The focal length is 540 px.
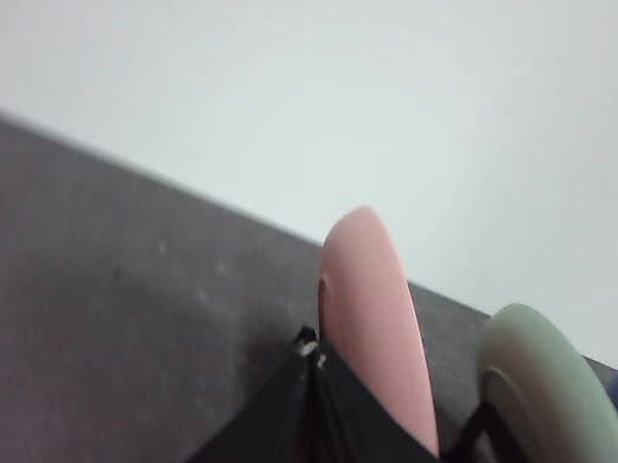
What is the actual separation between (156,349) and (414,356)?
0.237m

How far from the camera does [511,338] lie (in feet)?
1.153

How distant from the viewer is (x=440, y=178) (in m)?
0.759

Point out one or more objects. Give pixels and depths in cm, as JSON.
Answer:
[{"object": "pink plate", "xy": [375, 319], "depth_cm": 24.9}, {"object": "green plate", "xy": [560, 409], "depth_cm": 30.1}]

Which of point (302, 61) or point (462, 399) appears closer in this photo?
point (462, 399)

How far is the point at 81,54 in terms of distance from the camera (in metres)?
0.648

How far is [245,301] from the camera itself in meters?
0.539

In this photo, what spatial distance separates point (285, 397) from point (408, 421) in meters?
0.149

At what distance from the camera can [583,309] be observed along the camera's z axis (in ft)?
2.862

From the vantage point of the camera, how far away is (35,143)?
2.081ft

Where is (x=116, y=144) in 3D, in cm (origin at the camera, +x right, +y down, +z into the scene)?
(-24.5, -11.0, 69.3)

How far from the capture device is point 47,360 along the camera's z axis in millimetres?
345

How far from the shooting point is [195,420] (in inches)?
14.24

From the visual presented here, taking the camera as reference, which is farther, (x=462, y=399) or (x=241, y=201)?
(x=241, y=201)

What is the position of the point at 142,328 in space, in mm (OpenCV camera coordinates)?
(-129, 75, 421)

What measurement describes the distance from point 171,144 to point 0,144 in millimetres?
191

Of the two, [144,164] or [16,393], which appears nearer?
[16,393]

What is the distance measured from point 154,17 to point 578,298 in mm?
741
